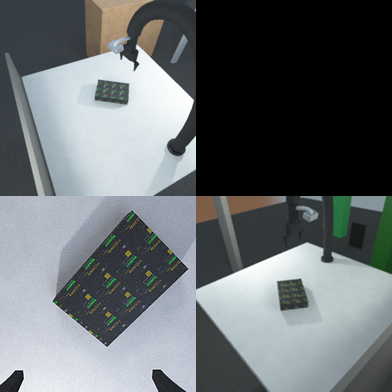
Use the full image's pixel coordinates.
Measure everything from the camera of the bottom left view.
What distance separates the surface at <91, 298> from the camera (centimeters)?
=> 37.8 centimeters
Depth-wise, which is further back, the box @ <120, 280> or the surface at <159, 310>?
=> The surface at <159, 310>
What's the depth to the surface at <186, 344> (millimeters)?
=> 461 millimeters
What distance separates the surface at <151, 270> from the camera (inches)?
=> 14.7 inches
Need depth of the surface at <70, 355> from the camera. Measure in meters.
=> 0.451 meters
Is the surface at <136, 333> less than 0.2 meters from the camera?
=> No
